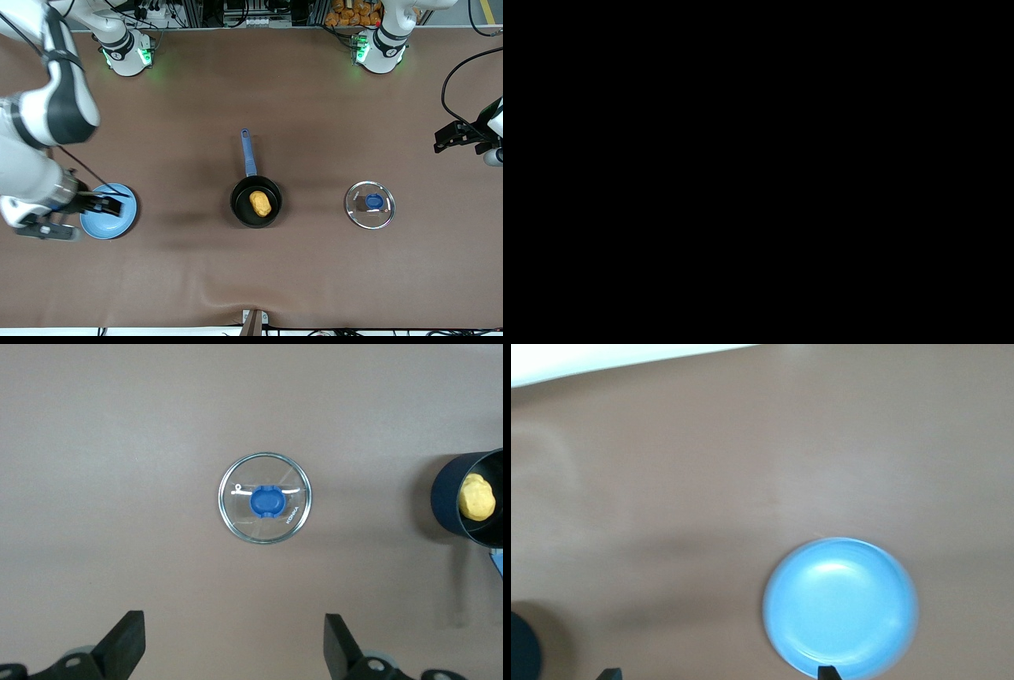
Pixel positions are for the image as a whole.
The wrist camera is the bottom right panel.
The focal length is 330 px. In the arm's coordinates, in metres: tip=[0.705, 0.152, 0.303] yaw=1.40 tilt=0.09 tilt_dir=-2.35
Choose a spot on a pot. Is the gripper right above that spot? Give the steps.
Pot: pixel (513, 653)
Spot straight below the gripper: (748, 579)
Gap right in the image: about -0.309 m
Gap up in the image: about -0.091 m
Image right, in the arm's axes = (cos(yaw), sin(yaw)) = (cos(1.40), sin(1.40)) = (0.170, 0.985)
Image up, in the arm's axes = (-sin(yaw), cos(yaw)) = (-0.985, 0.170)
Move = gap right * image right + gap up * image up = -0.309 * (0.170, 0.985) + (-0.091) * (-0.985, 0.170) = (0.037, -0.320) m
Target = tip + move = (0.705, 0.152) + (0.037, -0.320) = (0.742, -0.168) m
Length of the move = sqrt(0.037^2 + (-0.320)^2) = 0.322 m
Lined up (within 0.02 m)? 0.322 >= 0.02, so no
